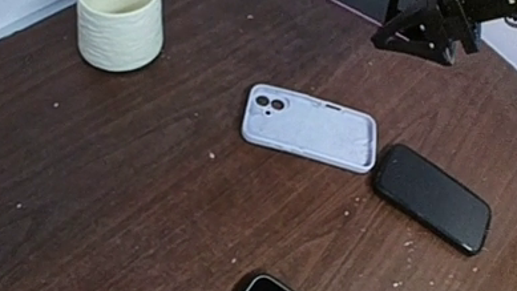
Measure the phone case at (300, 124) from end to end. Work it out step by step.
Physical span ≈ 15.3 cm
Endpoints: (246, 109), (375, 145)
Apparent span = √((375 - 246)² + (145 - 109)²) = 134 px
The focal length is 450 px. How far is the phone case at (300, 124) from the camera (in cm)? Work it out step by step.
Depth = focal length · physical span / apparent span = 450 · 15.3 / 134 = 51.4 cm
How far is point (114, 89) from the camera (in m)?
0.492
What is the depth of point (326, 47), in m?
0.571
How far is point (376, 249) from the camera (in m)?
0.421
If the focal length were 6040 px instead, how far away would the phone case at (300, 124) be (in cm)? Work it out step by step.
Depth = focal length · physical span / apparent span = 6040 · 15.3 / 134 = 689.6 cm
